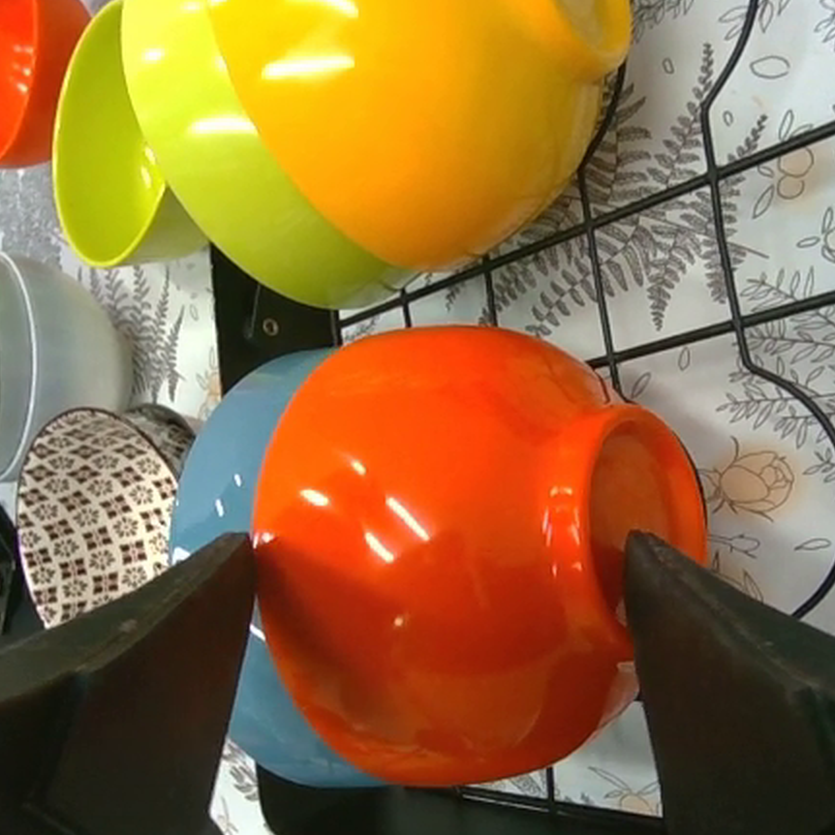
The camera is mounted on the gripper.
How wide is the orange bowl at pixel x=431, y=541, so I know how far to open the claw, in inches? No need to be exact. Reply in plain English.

The span of the orange bowl at pixel x=431, y=541 from edge to edge is 3 inches.

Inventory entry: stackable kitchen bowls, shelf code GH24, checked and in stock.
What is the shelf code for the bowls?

The shelf code is GH24.

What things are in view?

There are several colourful bowls, a patterned cup or bowl, a translucent container, a black wire rack, a plant-patterned surface and two dark gripper fingers.

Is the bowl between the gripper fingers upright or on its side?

It is tipped on its side.

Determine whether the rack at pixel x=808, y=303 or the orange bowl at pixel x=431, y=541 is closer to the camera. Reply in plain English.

Between the rack at pixel x=808, y=303 and the orange bowl at pixel x=431, y=541, the lens is nearest to the orange bowl.

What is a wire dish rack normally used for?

It is used for holding dishes while they dry.

